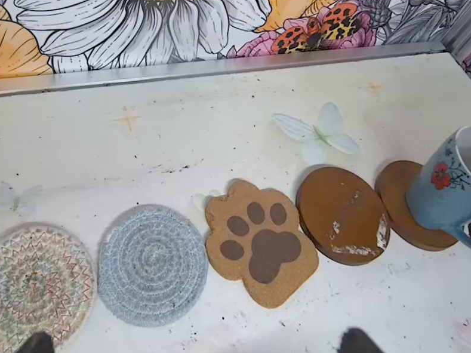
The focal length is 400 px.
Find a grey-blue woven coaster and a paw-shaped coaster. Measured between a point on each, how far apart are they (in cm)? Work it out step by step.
Grey-blue woven coaster: pixel (151, 255), depth ≈ 38.9 cm
Paw-shaped coaster: pixel (259, 250), depth ≈ 41.5 cm
Offset in the image plane ≈ 10.8 cm
Depth offset = 41.5 - 38.9 = 2.6 cm
Distance = √(offset in the image plane² + depth offset²) = √(10.8² + 2.6²) = 11.1 cm
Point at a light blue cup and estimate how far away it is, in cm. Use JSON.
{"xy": [454, 173], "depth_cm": 40.0}
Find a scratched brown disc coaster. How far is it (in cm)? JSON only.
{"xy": [339, 203], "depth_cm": 46.3}
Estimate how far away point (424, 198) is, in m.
0.446
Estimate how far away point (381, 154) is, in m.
0.536
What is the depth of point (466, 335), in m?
0.416
